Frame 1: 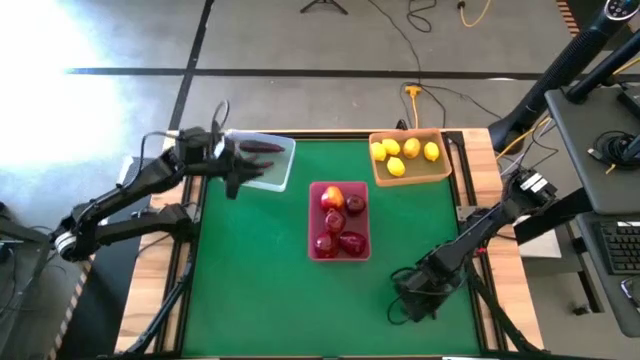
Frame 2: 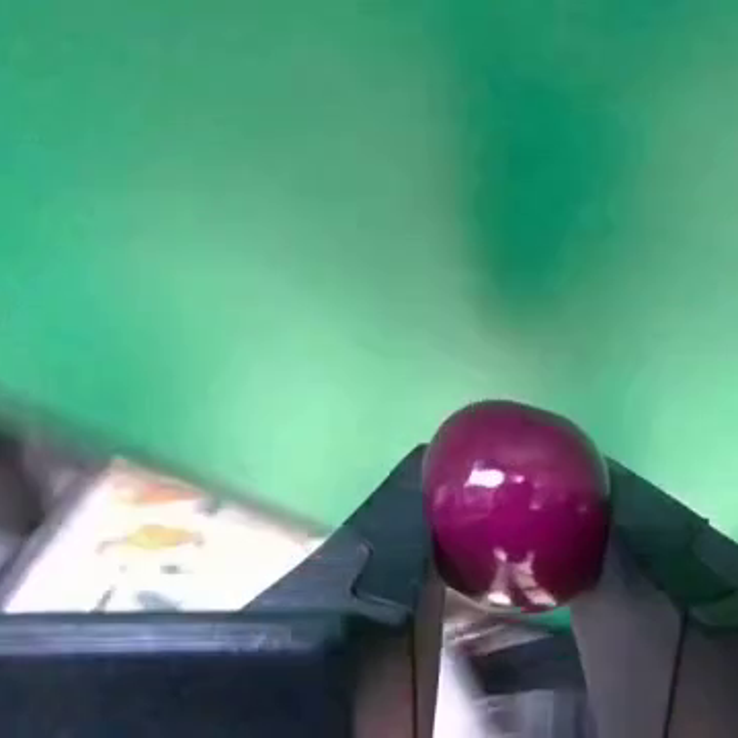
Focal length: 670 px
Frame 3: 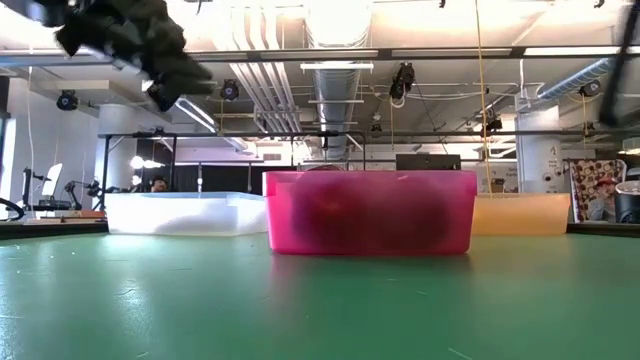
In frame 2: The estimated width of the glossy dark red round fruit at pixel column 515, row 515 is 0.022m.
